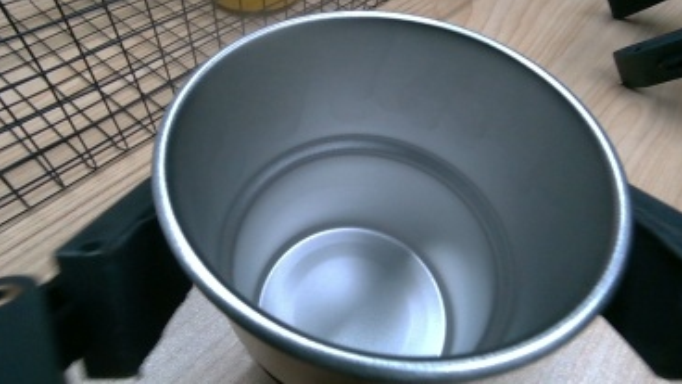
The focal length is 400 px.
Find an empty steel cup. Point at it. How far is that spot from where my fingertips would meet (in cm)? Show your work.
Where the fingertips would meet: at (371, 188), depth ~ 11.4 cm
Empty steel cup: at (390, 197), depth ~ 12.4 cm
Forward = object depth - fingertip depth = 12.4 - 11.4 = 1.0 cm
Right of the fingertips ~ 0.7 cm
Down from the fingertips ~ 0.4 cm
Total distance = sqrt(forward**2 + right**2 + down**2) = sqrt(1.0**2 + 0.7**2 + 0.4**2) = 1.3 cm
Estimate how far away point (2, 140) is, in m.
0.170
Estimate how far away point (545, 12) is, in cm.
27.2
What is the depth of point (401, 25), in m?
0.095
